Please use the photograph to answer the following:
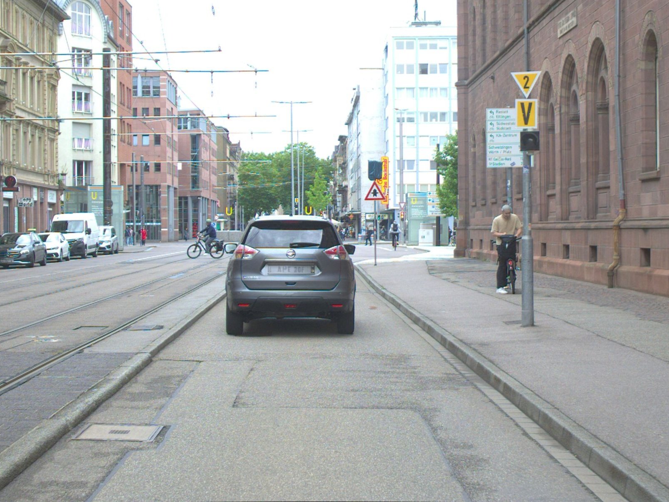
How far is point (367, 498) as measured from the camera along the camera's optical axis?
8159 millimetres

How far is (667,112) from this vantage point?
1127 inches

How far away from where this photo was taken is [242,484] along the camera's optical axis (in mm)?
8519

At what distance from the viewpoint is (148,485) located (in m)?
8.43

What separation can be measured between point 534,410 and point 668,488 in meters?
4.05

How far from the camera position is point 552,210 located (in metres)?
41.5

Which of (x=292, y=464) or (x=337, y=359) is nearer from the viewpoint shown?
(x=292, y=464)

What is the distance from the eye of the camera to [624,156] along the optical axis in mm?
31539

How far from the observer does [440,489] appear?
8388mm

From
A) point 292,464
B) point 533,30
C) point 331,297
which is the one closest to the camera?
point 292,464

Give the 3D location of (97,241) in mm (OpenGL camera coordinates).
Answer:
(-12611, 502, -75954)

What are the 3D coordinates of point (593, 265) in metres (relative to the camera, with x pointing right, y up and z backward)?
(6.20, -0.33, -34.34)

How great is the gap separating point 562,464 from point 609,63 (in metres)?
25.8

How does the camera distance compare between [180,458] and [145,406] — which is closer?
[180,458]

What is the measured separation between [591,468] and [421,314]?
52.0ft

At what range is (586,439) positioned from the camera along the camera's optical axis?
975cm

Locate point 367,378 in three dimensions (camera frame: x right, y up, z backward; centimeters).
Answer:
(33, -129, -1462)

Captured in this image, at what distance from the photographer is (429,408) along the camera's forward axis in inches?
476

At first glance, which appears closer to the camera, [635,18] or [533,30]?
[635,18]

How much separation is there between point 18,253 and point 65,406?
158 ft

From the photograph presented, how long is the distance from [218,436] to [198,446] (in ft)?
1.70

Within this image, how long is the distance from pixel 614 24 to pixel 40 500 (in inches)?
1044

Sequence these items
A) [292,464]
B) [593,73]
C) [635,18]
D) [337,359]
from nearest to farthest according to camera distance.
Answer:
[292,464]
[337,359]
[635,18]
[593,73]
